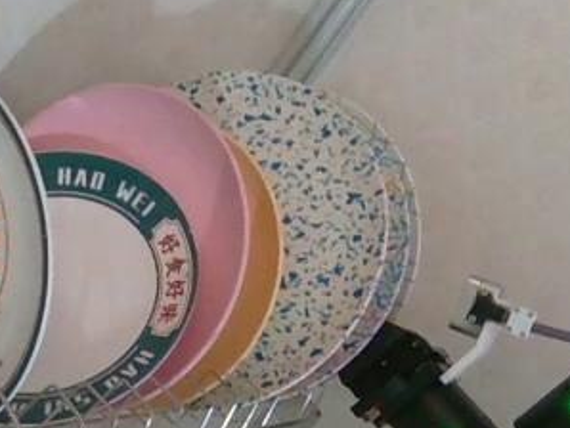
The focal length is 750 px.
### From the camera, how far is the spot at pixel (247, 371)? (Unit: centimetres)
48

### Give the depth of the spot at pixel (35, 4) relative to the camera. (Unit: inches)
21

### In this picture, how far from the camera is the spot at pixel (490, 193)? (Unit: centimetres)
72

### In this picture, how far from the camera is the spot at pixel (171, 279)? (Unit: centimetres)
42

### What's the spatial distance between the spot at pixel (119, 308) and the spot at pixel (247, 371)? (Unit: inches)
4

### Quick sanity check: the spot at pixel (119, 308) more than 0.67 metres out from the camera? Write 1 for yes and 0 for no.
0

